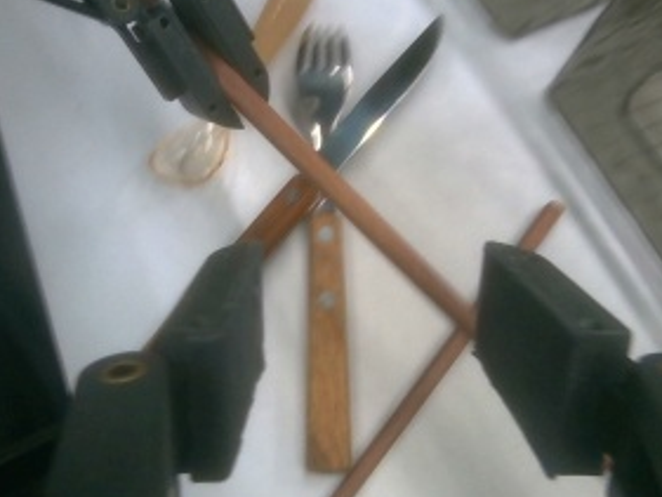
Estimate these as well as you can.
What's the length of the vector from the spot at pixel (189, 392) to the fork @ (323, 74), in mm? Just the number.
=> 180
So how far away from us is the fork @ (323, 74) in this picture, in mm? Just the number.
=> 222
Of the two, the spot at pixel (114, 213) and the spot at pixel (189, 392), which one is farther back?
=> spot at pixel (114, 213)
Check if the spot at pixel (175, 215) is closer to camera than the spot at pixel (5, 267).
=> yep
how far is it the spot at pixel (175, 215) to the spot at pixel (5, 267)
Answer in mm. Just the number.
=> 122
does the spot at pixel (392, 345) exceed 340 mm in distance from the camera
=> nope
